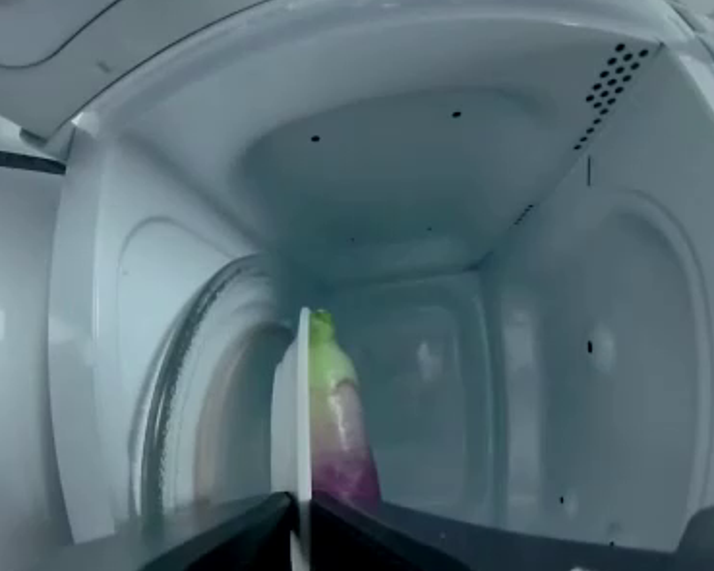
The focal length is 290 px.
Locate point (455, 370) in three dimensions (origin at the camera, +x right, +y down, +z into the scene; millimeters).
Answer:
(99, 80, 277)

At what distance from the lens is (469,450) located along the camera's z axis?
0.837 feet

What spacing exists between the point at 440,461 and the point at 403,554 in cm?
24.1

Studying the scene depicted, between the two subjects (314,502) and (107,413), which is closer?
(107,413)

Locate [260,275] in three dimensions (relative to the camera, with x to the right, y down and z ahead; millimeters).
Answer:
(-56, -7, 165)

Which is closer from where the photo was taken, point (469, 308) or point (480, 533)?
point (480, 533)

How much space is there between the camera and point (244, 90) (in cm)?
7.9

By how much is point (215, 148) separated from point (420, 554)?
0.463ft

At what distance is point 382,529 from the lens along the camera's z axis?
0.210 ft

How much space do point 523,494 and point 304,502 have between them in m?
0.21

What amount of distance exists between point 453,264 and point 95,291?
10.58 inches

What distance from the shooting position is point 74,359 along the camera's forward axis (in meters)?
0.06

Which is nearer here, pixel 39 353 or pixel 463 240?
pixel 39 353

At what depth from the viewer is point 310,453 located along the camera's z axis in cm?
9.7

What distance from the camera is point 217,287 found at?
0.407 ft

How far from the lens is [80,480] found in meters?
0.05

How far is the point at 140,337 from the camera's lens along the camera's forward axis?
76mm

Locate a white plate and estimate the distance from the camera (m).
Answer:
(293, 417), 0.104 m
